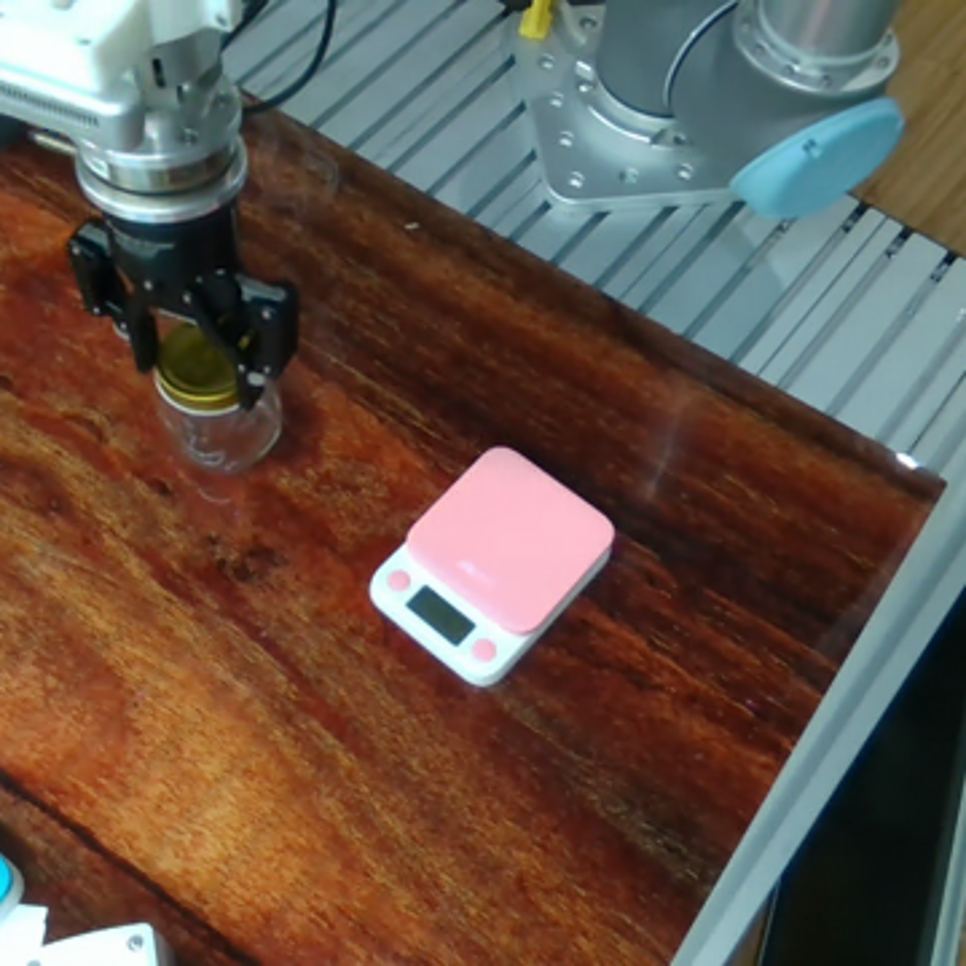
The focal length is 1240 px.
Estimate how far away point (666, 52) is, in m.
0.914
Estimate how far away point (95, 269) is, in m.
0.733
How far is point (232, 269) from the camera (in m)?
0.693
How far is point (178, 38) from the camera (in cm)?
58.1
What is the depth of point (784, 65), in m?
0.817
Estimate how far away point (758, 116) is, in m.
0.850
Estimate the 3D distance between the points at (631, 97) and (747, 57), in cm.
16.1
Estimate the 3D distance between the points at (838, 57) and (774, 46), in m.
0.042
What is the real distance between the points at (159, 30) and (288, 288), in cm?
17.4
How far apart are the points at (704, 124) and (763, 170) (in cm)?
6.6
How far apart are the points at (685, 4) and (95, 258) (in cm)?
47.1
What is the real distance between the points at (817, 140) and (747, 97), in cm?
5.6
